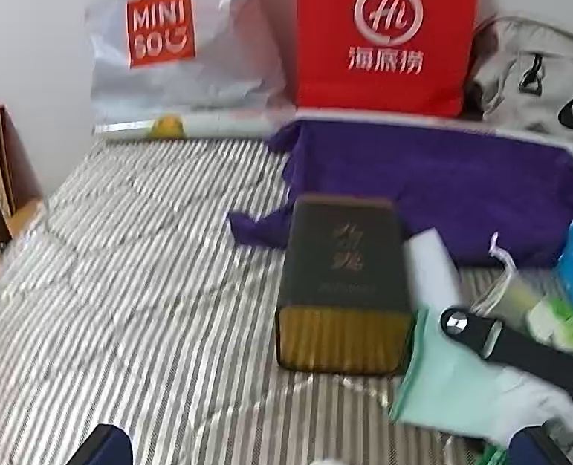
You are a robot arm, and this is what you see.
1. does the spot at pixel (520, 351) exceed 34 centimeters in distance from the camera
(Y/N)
N
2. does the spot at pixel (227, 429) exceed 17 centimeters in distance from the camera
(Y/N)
Y
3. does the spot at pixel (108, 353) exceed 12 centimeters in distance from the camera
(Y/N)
Y
